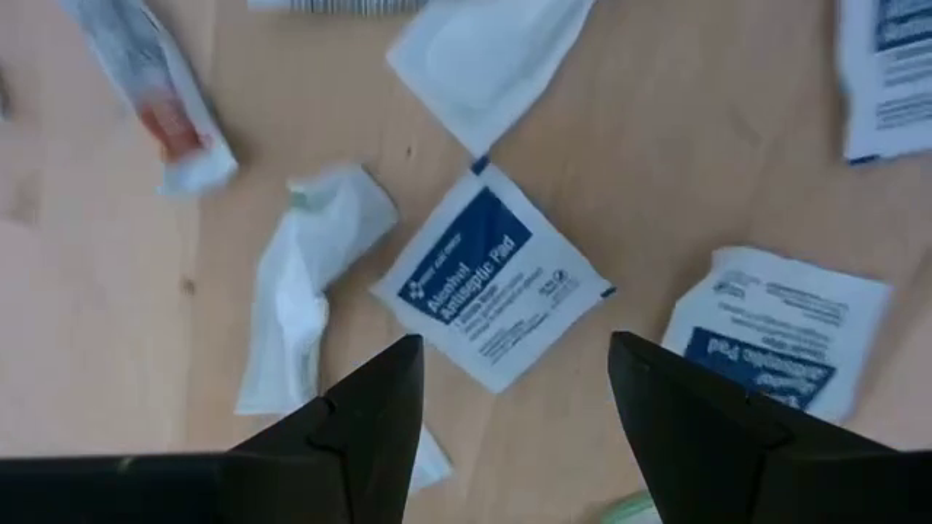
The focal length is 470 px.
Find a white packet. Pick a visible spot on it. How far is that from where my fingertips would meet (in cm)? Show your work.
Where the fingertips would meet: pixel (513, 349), depth ≈ 11.0 cm
White packet: pixel (775, 320), depth ≈ 12.3 cm
Ahead = object depth − fingertip depth = 12.3 − 11.0 = 1.3 cm
Right of the fingertips ≈ 7.0 cm
Down from the fingertips ≈ -0.5 cm
Straight-line distance = √(ahead² + right² + down²) = √(1.3² + 7.0² + (-0.5)²) = 7.1 cm
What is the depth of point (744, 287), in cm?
12.1
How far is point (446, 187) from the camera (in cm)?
12.1
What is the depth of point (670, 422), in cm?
7.9
